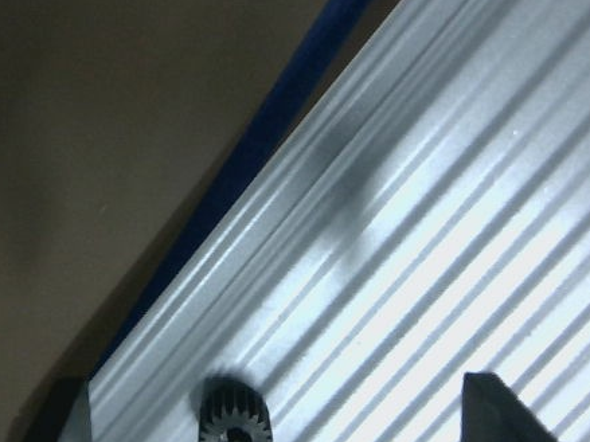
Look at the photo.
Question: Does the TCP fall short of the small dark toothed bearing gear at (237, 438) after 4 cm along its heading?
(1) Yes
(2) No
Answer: (2)

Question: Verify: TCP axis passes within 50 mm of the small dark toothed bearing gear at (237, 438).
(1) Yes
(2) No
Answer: (1)

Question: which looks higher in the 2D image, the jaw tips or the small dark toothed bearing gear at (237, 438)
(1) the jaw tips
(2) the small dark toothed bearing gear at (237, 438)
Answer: (1)

